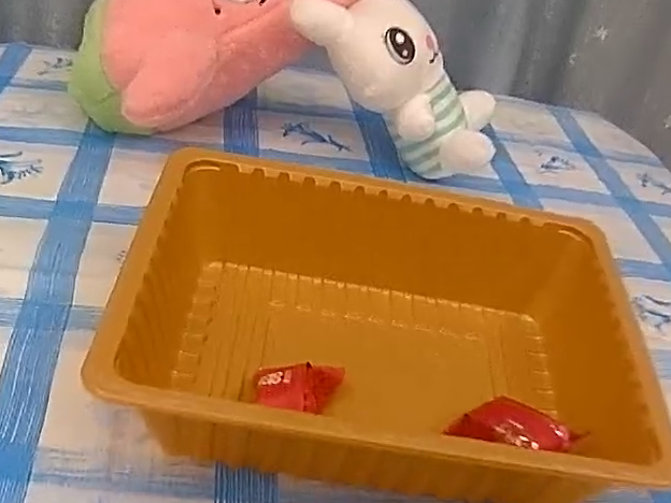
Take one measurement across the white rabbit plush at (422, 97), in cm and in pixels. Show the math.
Actual size ~ 16.1 cm
Edges: (350, 7), (480, 170)
Size in pixels = sqrt((480 - 350)**2 + (170 - 7)**2) = 208 px
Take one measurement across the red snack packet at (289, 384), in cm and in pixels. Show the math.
Actual size ~ 4.3 cm
Edges: (254, 379), (334, 391)
Size in pixels = sqrt((334 - 254)**2 + (391 - 379)**2) = 81 px
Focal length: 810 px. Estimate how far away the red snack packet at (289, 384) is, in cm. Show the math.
Depth = focal length * actual size / size in pixels = 810 * 4.3 / 81 = 43.0 cm
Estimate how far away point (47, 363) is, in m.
0.415
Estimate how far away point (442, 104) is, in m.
0.609
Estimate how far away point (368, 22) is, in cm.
57.0
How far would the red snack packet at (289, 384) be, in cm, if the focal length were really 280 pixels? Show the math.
Depth = focal length * actual size / size in pixels = 280 * 4.3 / 81 = 14.9 cm
